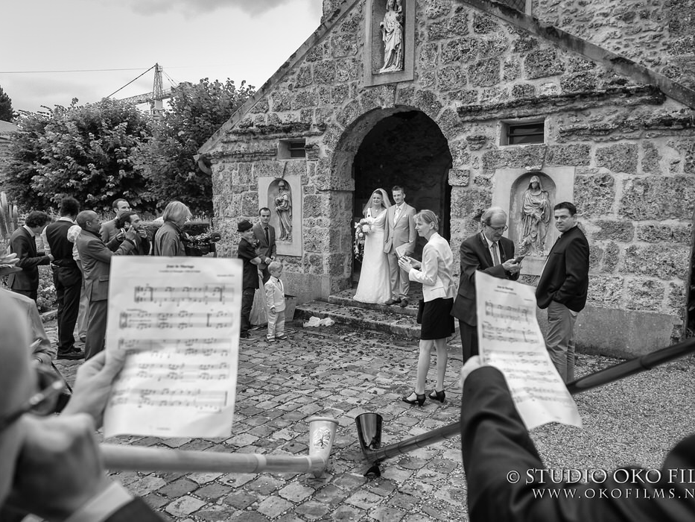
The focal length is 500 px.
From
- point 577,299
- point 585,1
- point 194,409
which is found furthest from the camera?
point 585,1

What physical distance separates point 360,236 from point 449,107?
2546mm

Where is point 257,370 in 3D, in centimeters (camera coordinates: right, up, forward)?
(-104, -126, 576)

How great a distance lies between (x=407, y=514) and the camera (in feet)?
9.65

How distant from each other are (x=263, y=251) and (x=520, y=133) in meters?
4.16

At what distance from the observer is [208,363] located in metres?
1.32

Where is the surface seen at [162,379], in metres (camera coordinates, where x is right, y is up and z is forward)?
(-0.47, -0.30, 1.29)

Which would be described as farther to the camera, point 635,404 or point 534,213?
point 534,213

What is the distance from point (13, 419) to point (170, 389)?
53cm

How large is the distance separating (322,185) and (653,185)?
15.5 feet

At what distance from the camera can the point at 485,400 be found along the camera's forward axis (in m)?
1.24

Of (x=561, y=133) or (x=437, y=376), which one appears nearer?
(x=437, y=376)

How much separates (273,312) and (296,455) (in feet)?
11.4

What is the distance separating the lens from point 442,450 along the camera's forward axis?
12.2 ft

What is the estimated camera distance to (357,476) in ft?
11.1

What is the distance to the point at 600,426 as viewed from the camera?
4.08 m

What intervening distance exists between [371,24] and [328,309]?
14.4 ft

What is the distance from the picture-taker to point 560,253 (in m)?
4.52

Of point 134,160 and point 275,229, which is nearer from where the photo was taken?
point 275,229

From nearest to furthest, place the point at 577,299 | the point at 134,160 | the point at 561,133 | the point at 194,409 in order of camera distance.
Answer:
the point at 194,409
the point at 577,299
the point at 561,133
the point at 134,160

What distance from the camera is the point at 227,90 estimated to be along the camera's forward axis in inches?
508

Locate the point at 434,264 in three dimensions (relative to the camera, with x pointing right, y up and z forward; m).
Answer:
(0.82, -0.03, 4.63)

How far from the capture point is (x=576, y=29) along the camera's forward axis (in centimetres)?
830
